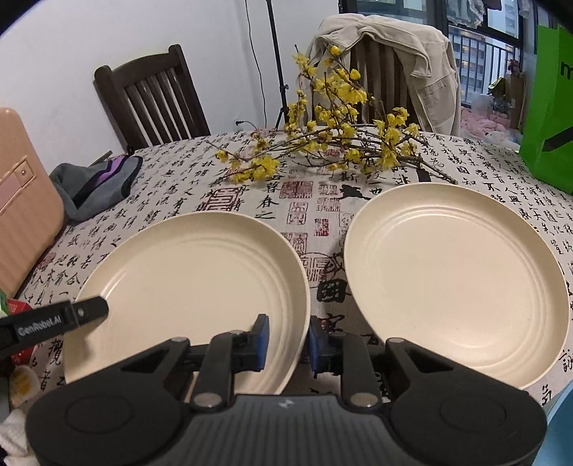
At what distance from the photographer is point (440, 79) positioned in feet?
2.266

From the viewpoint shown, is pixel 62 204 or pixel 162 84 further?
pixel 162 84

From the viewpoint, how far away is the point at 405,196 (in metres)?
0.229

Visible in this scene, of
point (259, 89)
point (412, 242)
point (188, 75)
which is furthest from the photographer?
point (259, 89)

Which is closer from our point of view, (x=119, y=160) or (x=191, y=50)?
(x=119, y=160)

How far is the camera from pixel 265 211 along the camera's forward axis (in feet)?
0.895

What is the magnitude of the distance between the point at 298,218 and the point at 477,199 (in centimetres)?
18.8

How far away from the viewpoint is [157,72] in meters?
0.628

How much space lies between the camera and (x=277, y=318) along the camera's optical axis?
0.177 meters

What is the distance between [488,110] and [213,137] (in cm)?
380.3

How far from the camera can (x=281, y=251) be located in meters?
0.199

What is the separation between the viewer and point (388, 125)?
26.4cm

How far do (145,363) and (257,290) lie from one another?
0.129 m

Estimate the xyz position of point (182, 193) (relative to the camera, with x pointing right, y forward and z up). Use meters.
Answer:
(-0.138, 0.324, 0.086)

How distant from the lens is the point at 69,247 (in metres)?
0.290

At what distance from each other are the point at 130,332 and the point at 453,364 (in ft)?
0.703

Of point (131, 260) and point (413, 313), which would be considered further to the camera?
point (131, 260)

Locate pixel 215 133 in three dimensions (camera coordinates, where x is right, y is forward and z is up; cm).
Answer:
(-34.2, 113.3, 59.6)

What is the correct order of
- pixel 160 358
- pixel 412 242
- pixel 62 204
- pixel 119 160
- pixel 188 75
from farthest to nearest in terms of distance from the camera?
pixel 188 75, pixel 119 160, pixel 62 204, pixel 412 242, pixel 160 358

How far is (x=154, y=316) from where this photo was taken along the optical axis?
192mm

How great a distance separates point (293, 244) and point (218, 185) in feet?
0.498

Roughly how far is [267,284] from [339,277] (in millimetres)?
56

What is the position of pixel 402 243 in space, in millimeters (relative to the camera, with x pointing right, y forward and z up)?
(100, 216, 14)
